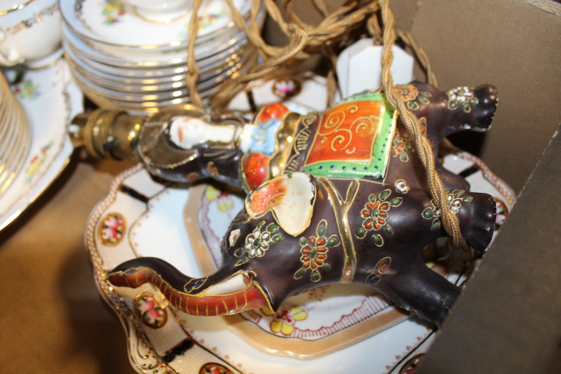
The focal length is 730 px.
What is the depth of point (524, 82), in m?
0.48
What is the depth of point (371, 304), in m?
0.48
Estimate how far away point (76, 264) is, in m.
0.54
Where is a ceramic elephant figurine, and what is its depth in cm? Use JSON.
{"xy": [321, 200], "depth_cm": 42.0}
